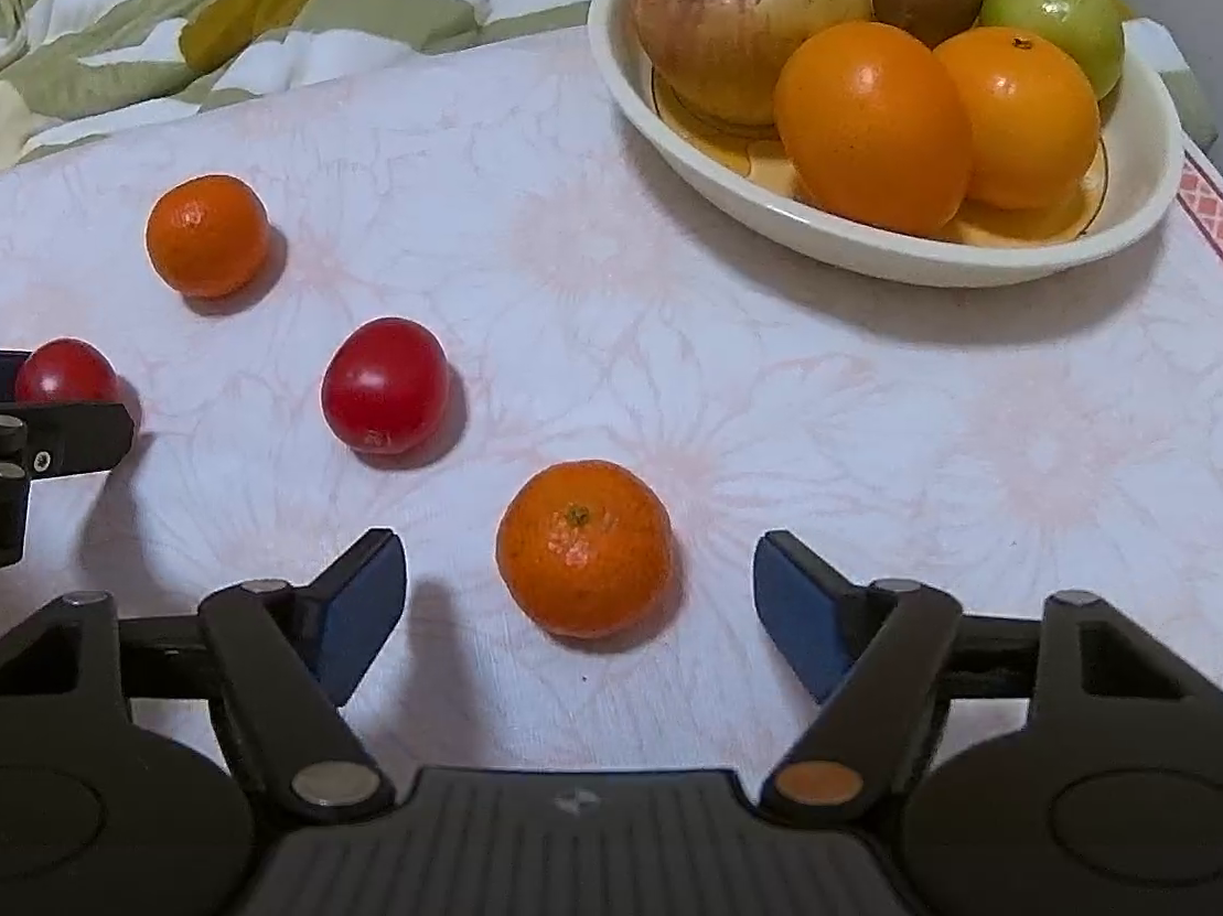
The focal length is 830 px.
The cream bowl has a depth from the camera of twenty centimetres.
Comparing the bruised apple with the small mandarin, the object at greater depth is the bruised apple.
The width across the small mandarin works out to three centimetres.
